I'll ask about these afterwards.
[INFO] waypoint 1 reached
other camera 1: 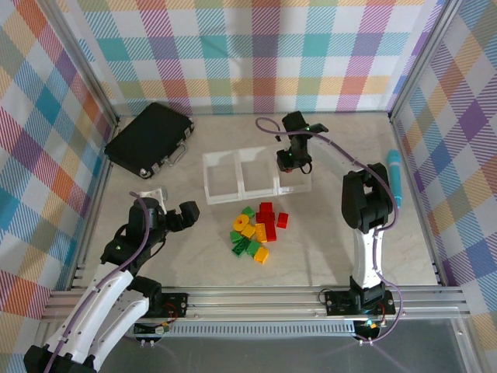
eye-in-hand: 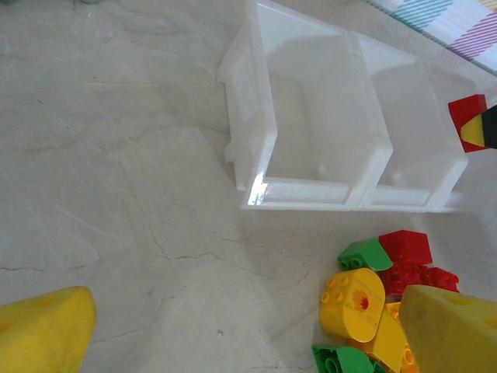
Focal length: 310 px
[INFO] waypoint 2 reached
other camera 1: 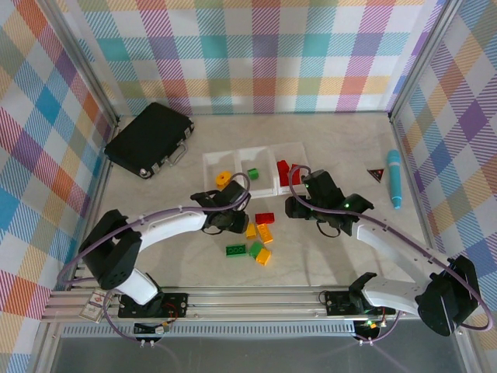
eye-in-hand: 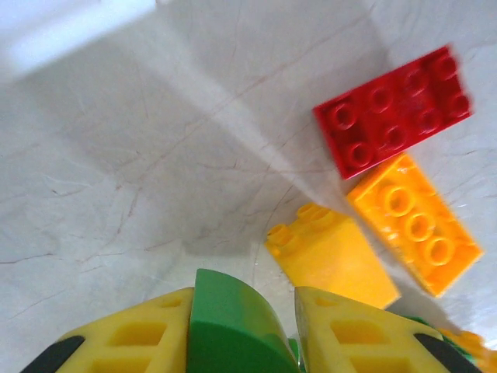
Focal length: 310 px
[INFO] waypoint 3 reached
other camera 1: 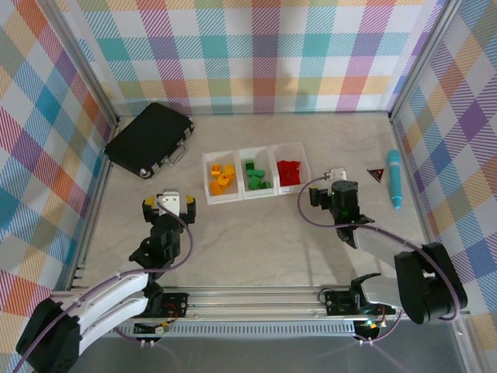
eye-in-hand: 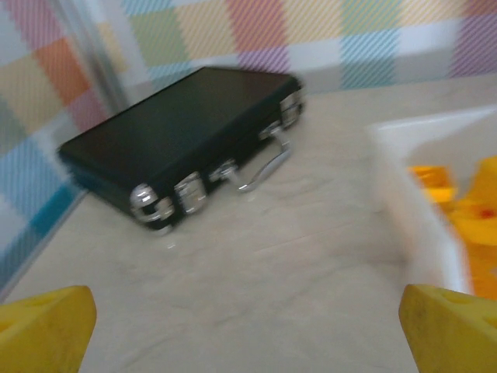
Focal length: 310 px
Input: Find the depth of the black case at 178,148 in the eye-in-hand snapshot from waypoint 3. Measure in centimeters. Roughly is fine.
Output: 33 cm.
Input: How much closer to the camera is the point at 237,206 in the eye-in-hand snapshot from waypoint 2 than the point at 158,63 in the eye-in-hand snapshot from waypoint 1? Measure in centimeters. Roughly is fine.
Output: 16 cm.
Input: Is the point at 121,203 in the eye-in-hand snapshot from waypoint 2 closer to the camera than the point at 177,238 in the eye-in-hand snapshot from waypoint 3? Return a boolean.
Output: True
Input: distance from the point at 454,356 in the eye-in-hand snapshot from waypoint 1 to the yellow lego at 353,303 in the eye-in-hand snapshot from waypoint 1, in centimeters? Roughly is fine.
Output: 20 cm.
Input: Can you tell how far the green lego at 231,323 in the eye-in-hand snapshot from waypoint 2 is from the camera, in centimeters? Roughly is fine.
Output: 7 cm.
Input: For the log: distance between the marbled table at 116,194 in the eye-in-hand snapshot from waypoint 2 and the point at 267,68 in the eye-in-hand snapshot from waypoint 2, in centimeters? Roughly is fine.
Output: 8 cm.
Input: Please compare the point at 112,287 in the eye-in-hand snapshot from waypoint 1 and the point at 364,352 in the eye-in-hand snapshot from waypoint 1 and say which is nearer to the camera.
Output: The point at 112,287 in the eye-in-hand snapshot from waypoint 1.
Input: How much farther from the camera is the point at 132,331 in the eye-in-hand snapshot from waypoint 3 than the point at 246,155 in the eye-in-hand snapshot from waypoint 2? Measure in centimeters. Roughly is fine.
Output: 12 cm.
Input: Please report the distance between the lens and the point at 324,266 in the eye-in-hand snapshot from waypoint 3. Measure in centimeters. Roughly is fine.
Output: 26 cm.
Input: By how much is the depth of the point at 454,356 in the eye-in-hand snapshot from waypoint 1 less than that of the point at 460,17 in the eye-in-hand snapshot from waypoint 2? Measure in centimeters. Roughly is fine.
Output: 7 cm.
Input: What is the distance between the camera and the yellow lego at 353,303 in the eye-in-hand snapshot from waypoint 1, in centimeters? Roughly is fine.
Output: 25 cm.
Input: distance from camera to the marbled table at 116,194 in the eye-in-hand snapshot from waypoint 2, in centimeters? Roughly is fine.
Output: 13 cm.
